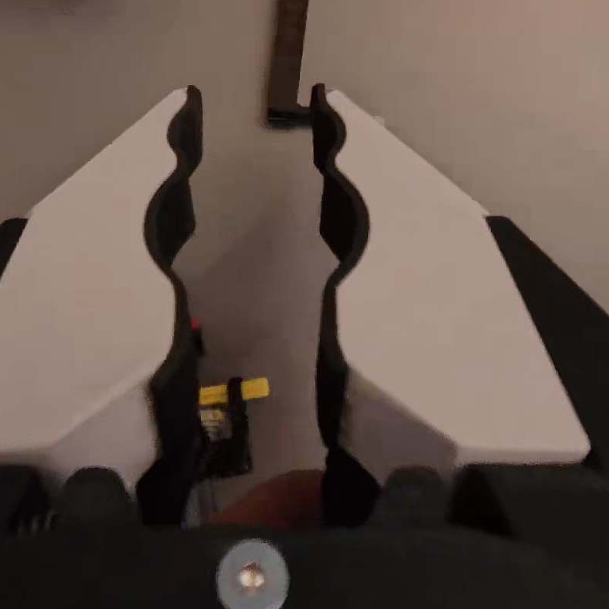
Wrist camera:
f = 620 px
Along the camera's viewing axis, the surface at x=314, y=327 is 18 cm out.
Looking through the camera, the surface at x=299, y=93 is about 17 cm away.
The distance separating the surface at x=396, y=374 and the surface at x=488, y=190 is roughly 12 cm.
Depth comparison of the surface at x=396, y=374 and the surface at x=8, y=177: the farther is the surface at x=8, y=177.
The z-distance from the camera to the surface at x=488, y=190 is 18 cm.
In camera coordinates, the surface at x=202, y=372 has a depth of 18 cm.
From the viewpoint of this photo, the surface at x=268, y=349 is 18 cm away.
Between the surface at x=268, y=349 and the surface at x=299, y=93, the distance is 7 cm.
